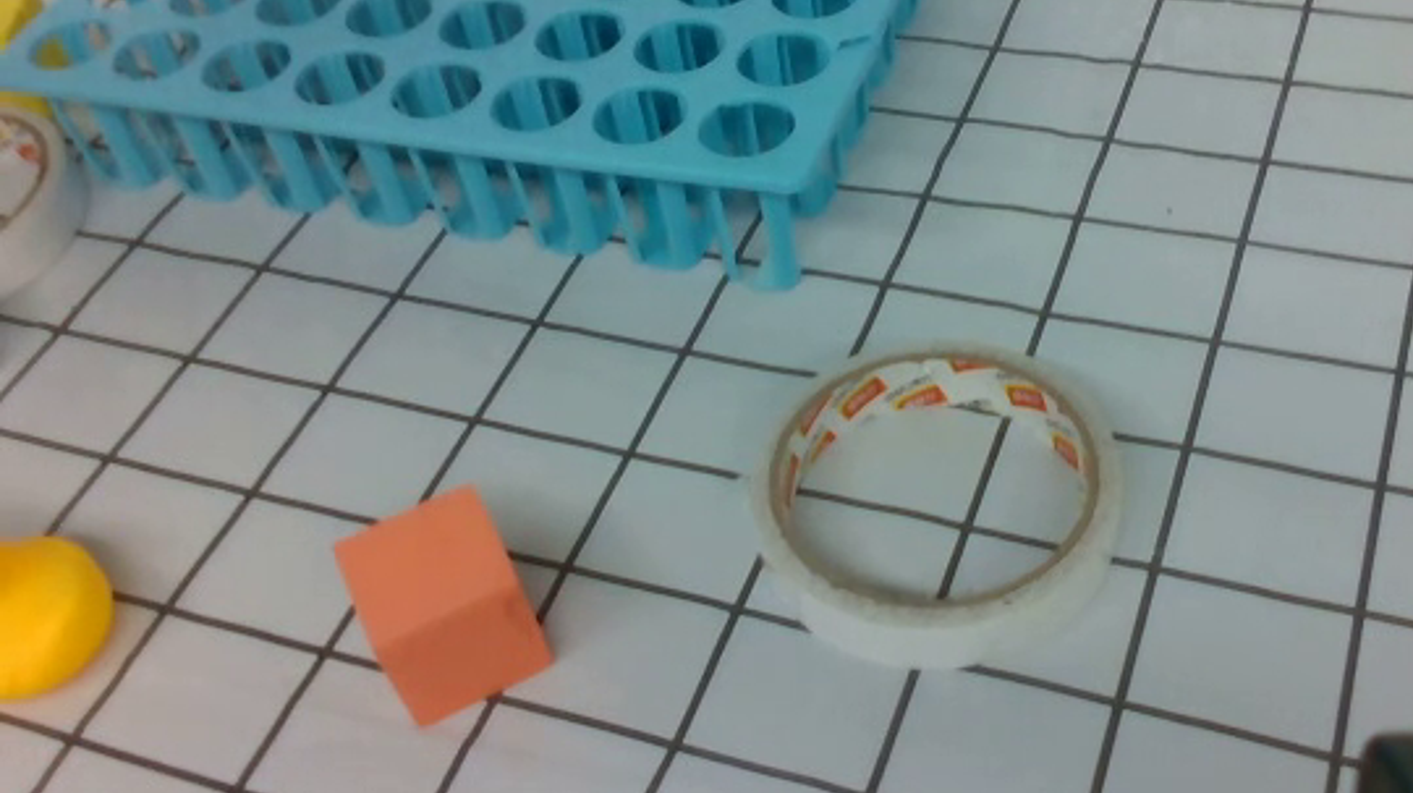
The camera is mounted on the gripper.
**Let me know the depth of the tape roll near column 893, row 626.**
373 millimeters

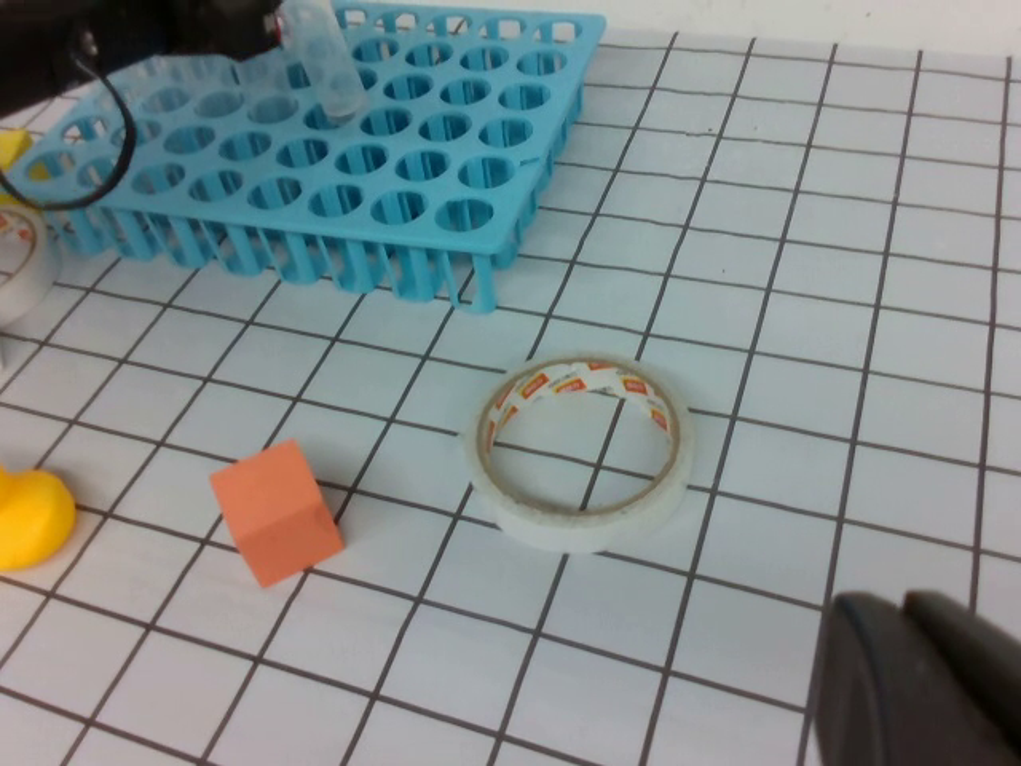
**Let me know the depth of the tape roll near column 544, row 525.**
370 millimeters

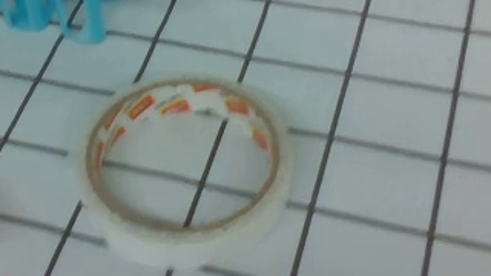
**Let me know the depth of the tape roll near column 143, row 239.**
374 millimeters

